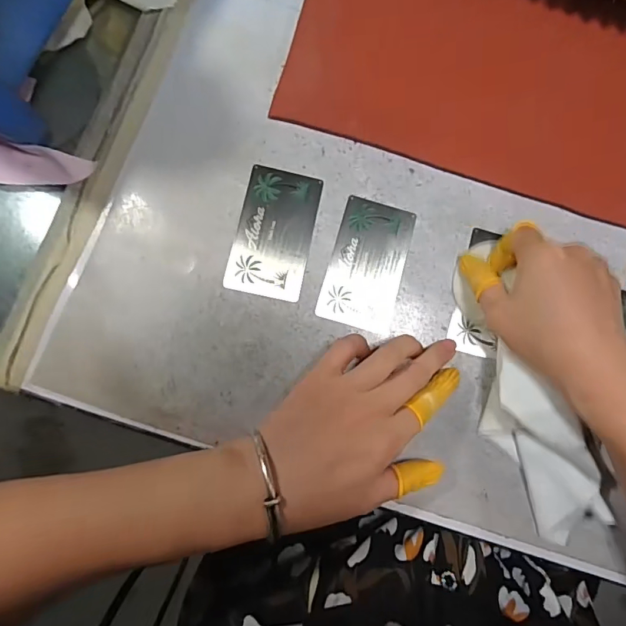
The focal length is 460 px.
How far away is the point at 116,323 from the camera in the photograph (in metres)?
0.306

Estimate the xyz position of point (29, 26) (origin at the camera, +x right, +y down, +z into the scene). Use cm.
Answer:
(-16.0, -16.5, 27.4)

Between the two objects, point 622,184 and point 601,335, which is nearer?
point 601,335

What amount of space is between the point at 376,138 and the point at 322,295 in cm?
12.0

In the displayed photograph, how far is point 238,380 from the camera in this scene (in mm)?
304

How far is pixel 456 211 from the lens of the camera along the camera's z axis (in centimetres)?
31.1

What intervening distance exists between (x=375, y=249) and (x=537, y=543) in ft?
0.724

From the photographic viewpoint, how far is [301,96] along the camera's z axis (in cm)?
31.7

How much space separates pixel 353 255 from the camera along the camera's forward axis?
309 mm

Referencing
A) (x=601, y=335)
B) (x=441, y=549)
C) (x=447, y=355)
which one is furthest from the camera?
(x=441, y=549)

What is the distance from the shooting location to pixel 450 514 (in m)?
0.297

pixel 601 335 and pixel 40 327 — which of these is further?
pixel 40 327

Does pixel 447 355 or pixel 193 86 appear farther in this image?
pixel 193 86

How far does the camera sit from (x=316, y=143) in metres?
0.317

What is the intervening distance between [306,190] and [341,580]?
26.4 cm

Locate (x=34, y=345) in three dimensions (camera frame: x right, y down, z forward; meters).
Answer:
(-0.171, 0.020, 0.309)

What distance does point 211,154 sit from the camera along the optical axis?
316 millimetres

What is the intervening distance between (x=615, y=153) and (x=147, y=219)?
0.343m

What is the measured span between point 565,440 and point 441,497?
3.43 inches

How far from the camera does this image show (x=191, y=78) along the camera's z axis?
1.046 feet

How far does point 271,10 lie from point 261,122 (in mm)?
85

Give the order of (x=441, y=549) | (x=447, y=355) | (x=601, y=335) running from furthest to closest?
(x=441, y=549), (x=447, y=355), (x=601, y=335)

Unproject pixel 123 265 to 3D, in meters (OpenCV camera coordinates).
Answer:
(-0.120, -0.031, 0.311)
